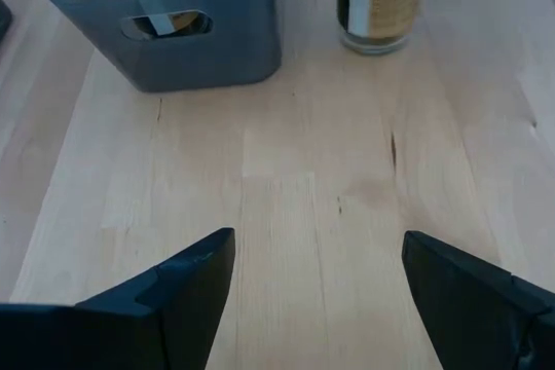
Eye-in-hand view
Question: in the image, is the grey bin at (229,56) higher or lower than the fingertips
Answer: higher

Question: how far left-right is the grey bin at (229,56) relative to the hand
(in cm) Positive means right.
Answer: -4.6

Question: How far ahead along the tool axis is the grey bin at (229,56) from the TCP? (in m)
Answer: 0.139

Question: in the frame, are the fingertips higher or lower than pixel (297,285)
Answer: higher

